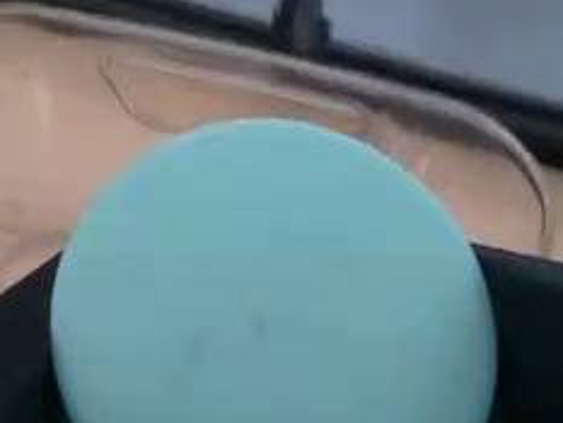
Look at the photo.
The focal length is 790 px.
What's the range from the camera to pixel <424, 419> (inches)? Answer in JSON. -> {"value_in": 3.0}
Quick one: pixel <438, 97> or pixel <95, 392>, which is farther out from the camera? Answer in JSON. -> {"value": "pixel <438, 97>"}
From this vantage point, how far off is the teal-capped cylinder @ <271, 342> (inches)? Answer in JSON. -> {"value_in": 3.0}
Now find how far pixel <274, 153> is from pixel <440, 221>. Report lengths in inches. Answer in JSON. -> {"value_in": 0.7}
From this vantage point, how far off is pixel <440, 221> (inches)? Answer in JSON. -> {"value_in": 3.3}
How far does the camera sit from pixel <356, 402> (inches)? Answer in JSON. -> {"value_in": 3.0}
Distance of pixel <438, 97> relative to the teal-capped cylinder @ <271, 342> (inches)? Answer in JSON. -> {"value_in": 10.8}
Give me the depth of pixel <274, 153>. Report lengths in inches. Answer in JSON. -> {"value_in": 3.3}
